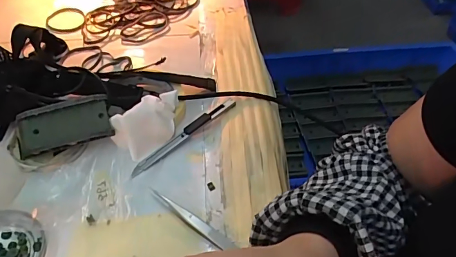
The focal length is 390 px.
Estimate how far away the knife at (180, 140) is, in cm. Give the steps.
Opposite edges: (131, 173), (233, 100)
Real size parallel to the image plane ≈ 13.2 cm
Apparent size = √((233 − 131)² + (173 − 100)²) = 125 px
Distance from the camera = focal length × real size / apparent size = 390 × 13.2 / 125 = 41.2 cm
